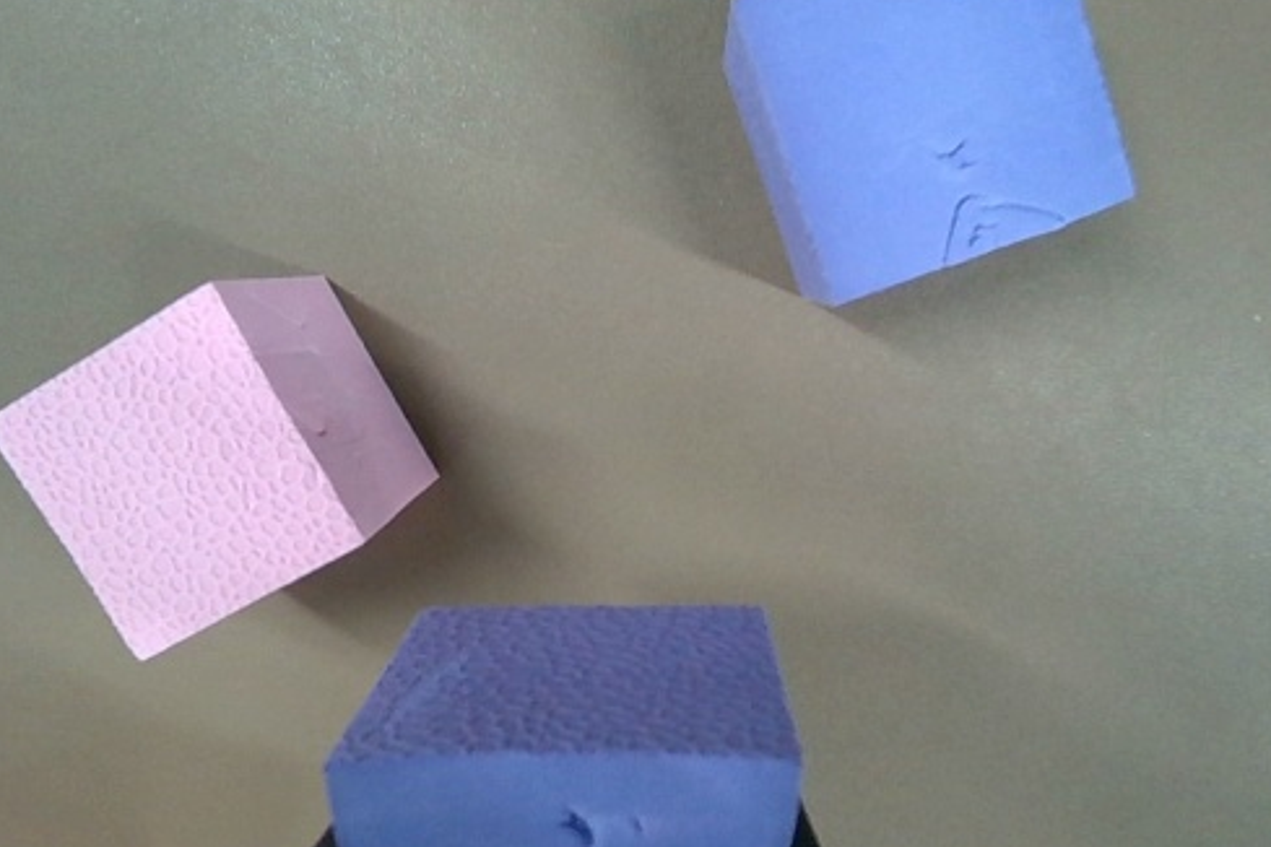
### Suppose the purple block seen at [565, 827] and the pink cube seen at [206, 463] were aligned directly in front of the lens, one behind the other. Which would hide the other, the purple block seen at [565, 827] or the pink cube seen at [206, 463]?
the purple block

### If a gripper meant to grasp the leftmost of the purple block seen at [565, 827] or the pink cube seen at [206, 463] in the image slipped onto the other one, which did it end up grasping?
the purple block

### Along the image's horizontal, which way should someone push the pink cube seen at [206, 463] to move it toward the purple block seen at [565, 827], right or left?
right

### If they were exactly equal in size, which would fill more of the frame: the pink cube seen at [206, 463] or the purple block seen at [565, 827]?
the purple block

